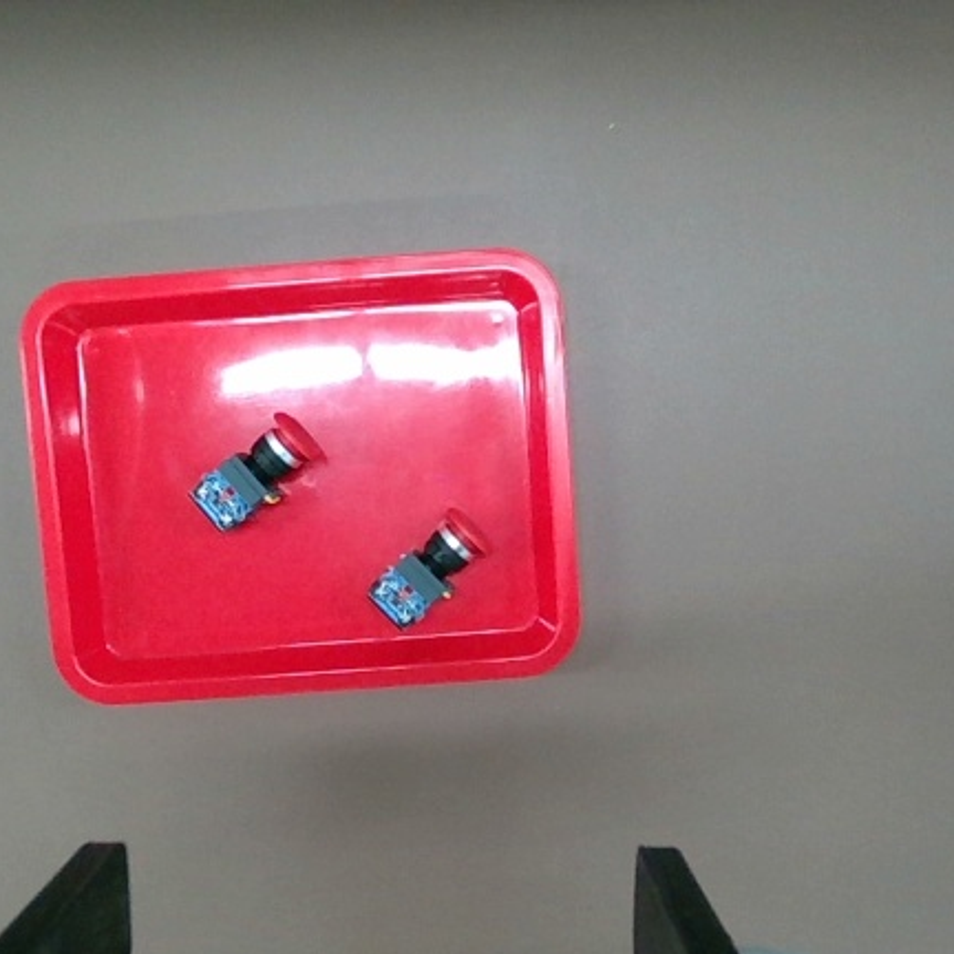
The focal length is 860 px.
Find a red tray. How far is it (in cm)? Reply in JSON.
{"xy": [420, 363], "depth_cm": 54.6}
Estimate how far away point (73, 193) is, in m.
0.538
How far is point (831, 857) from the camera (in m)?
0.574
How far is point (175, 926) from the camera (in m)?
0.579
